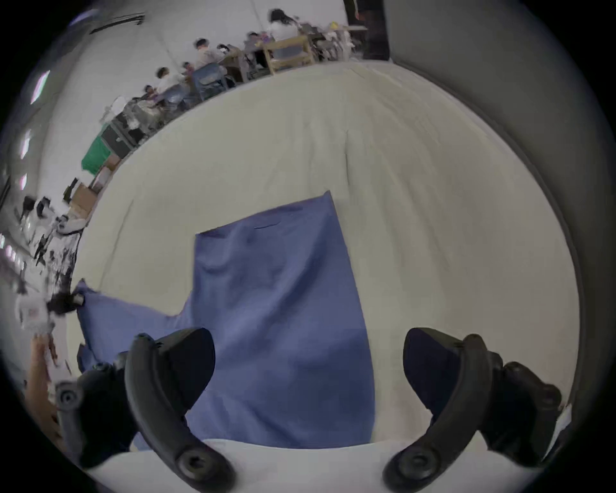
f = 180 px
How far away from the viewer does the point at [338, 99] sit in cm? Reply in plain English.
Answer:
The camera is separated from the point at [338, 99] by 15.0 centimetres.
